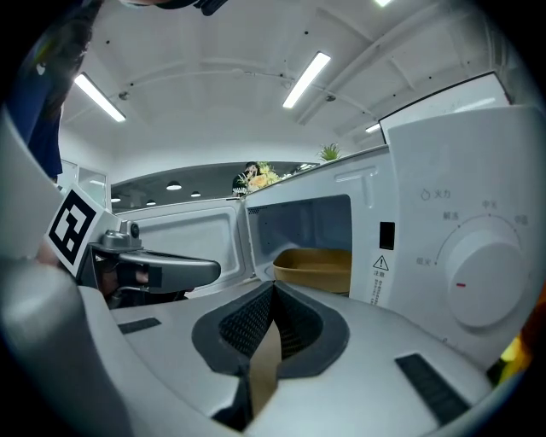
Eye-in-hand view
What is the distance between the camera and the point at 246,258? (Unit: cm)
35.4 cm
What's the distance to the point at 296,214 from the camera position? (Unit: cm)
45.9 cm
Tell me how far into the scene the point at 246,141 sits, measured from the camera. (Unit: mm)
2949 mm
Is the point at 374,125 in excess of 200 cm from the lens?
yes
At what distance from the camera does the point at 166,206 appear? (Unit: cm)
24.3 cm
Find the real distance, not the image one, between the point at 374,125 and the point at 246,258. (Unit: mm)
4805 mm
